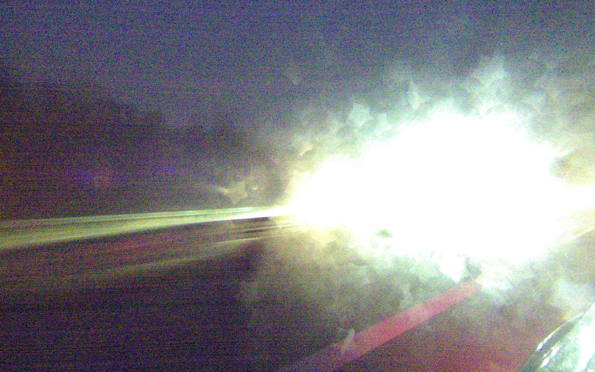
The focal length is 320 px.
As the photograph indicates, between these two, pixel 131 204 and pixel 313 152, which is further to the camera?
pixel 313 152

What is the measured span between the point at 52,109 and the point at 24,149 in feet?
11.9

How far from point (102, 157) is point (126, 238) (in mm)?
19593

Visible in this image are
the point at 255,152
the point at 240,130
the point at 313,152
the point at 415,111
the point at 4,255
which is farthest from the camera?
the point at 313,152

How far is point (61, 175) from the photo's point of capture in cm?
2155

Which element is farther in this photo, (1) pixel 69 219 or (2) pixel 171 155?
(2) pixel 171 155

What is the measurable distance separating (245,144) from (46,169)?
62.3 feet

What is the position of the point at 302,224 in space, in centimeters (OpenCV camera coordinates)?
(11, 83, 715)

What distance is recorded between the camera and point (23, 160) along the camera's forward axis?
2098 cm

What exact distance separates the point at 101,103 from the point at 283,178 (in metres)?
23.3

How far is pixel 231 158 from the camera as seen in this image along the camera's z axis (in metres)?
38.3

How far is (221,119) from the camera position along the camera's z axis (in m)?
32.7

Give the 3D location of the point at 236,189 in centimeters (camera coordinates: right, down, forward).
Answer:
(-735, 36, 3835)

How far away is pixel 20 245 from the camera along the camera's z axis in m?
6.09

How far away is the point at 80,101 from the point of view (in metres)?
21.7

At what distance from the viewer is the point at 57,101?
2265cm

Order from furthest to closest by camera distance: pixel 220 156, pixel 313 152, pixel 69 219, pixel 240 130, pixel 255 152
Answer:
pixel 313 152
pixel 255 152
pixel 240 130
pixel 220 156
pixel 69 219

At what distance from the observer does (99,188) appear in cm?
2435

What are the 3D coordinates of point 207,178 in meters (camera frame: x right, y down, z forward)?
(-10.38, -0.83, 36.39)

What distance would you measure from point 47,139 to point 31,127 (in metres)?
1.07

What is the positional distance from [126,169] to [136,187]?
5.43 m

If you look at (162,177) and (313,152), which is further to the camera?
(313,152)

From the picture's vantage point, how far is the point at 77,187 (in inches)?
906
